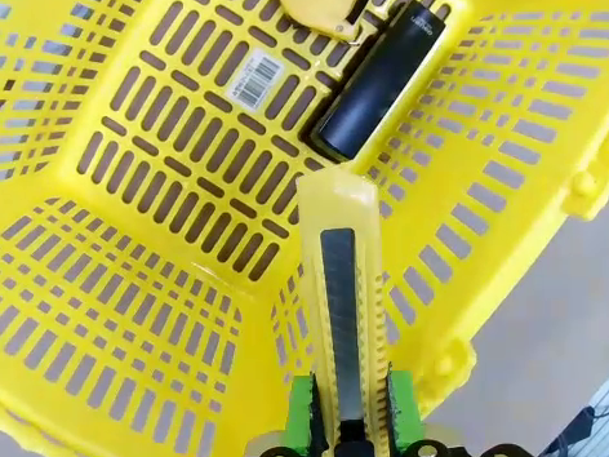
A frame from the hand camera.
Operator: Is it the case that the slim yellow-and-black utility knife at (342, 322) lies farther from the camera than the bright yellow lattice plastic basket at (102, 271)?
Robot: no
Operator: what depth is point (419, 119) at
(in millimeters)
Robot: 293 mm
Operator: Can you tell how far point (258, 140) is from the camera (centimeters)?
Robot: 32.5 cm
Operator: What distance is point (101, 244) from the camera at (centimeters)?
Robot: 29.4 cm
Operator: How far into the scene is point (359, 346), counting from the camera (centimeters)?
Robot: 12.7 cm
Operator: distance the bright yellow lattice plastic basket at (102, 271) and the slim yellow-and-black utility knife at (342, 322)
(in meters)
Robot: 0.203 m
